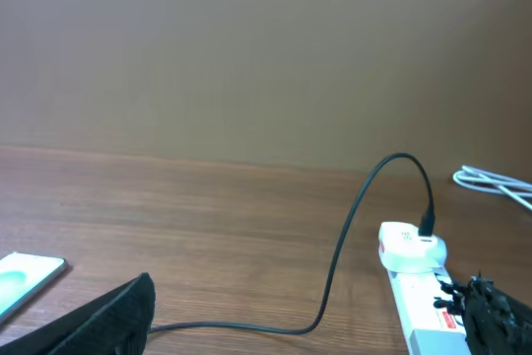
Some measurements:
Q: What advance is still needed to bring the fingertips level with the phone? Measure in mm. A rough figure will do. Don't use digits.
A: One hundred seventy-eight millimetres.
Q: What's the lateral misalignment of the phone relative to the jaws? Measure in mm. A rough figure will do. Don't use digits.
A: Two hundred eighty-seven millimetres left.
